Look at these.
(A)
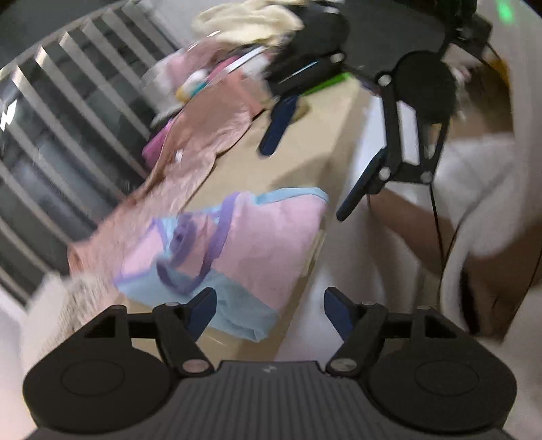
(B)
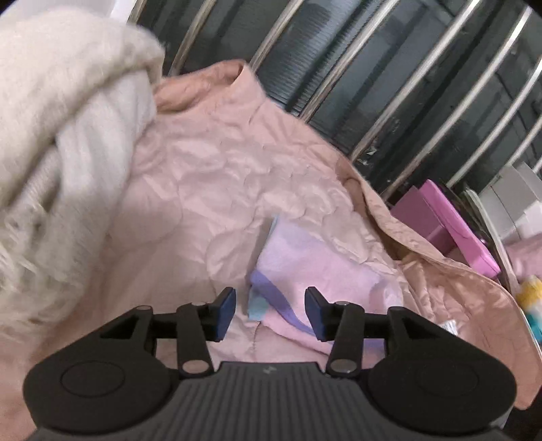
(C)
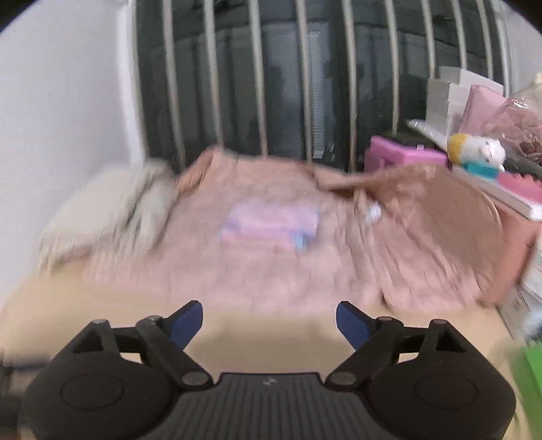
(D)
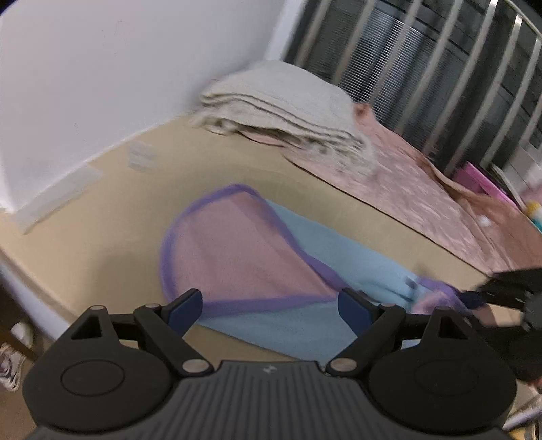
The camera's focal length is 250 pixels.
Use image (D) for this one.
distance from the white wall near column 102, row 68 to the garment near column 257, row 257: 26.7 cm
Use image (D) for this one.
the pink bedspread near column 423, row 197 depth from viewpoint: 51.9 cm
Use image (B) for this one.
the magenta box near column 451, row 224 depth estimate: 40.5 cm
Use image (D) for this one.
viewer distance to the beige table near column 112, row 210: 20.3 cm
